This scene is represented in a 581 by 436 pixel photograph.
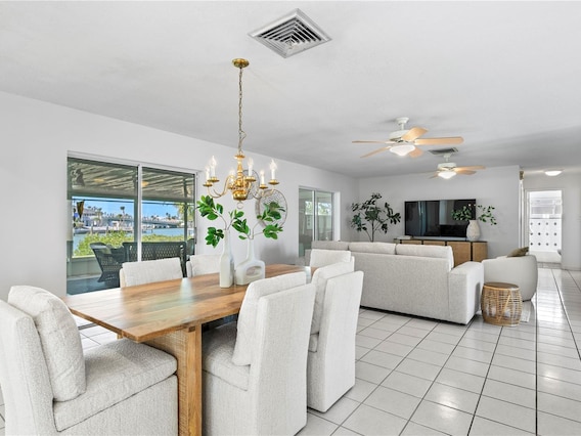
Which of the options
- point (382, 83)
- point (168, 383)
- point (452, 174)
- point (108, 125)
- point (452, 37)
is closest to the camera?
point (168, 383)

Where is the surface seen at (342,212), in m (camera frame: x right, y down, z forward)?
(1.25, -0.14, 8.34)

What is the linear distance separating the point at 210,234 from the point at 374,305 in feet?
9.52

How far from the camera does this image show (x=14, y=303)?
159cm

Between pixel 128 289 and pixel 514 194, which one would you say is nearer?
pixel 128 289

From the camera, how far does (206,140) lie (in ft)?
16.1

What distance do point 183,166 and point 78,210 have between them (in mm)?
1416

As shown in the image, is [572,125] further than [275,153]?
No

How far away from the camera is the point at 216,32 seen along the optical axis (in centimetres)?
211

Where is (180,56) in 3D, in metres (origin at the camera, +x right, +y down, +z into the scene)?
(-0.78, -1.14, 2.43)

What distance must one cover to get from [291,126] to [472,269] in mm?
2743

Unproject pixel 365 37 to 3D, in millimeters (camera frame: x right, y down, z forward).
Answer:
(474, -1139, 2180)

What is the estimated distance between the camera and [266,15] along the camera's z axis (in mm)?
1942

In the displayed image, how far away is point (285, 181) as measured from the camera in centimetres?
643

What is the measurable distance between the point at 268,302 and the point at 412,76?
2192 mm

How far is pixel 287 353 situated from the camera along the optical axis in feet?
6.01

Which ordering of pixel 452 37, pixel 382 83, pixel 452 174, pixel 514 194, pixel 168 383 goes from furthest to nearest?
pixel 514 194, pixel 452 174, pixel 382 83, pixel 452 37, pixel 168 383

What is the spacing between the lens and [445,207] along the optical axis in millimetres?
7879

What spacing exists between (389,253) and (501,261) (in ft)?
5.48

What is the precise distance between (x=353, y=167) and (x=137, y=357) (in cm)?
607

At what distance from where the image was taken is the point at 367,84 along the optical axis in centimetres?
293

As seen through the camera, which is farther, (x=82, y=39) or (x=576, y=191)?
(x=576, y=191)

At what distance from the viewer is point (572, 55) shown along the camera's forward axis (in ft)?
7.95
